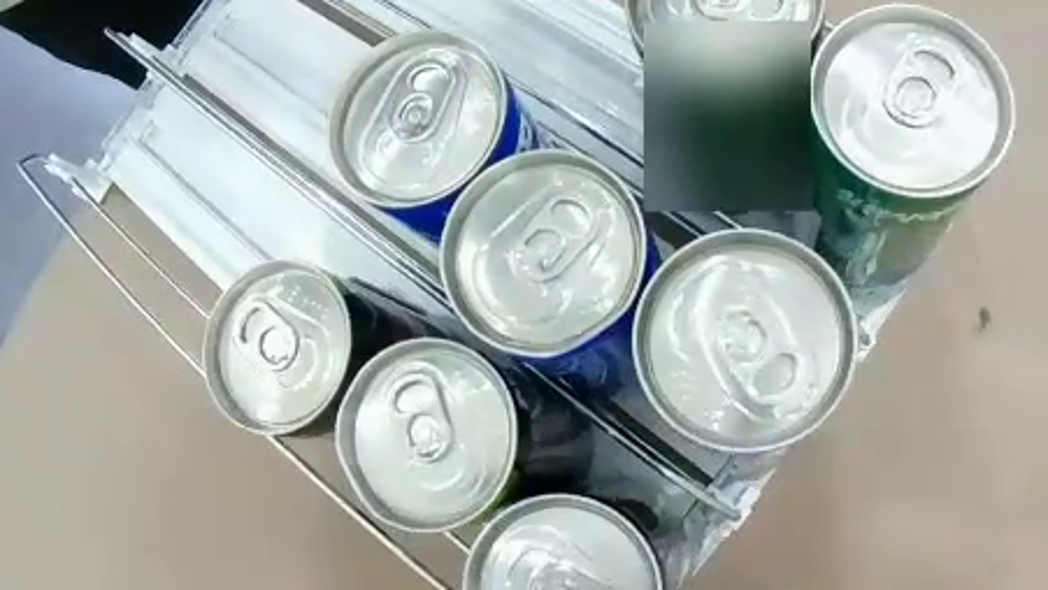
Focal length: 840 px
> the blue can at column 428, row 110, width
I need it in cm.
It's about 5.0 cm across.
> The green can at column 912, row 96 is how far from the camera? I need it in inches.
Its depth is about 7.2 in.
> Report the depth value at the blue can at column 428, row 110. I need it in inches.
That's 8.4 in.
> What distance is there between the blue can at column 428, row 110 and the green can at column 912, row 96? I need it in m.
My estimate is 0.124 m.
